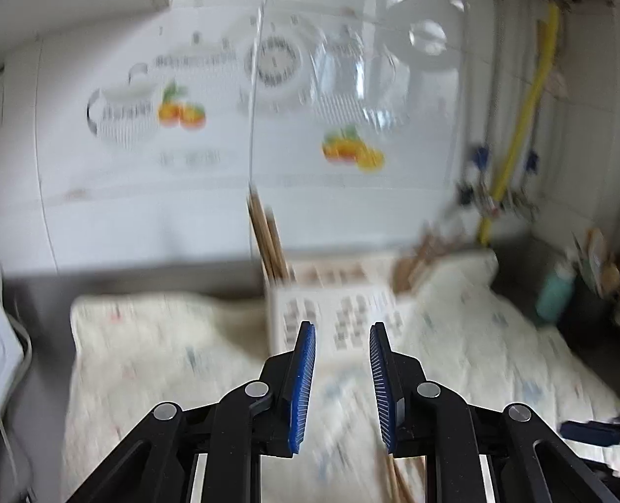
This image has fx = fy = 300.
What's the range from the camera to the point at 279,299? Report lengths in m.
0.324 m.
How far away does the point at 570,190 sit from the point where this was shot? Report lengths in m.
0.486 m.
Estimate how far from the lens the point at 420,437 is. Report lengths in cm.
5.9 cm.
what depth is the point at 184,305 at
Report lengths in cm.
40.6 cm.
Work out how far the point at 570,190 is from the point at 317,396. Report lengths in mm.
672 mm.
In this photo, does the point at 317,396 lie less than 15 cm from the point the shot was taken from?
No.
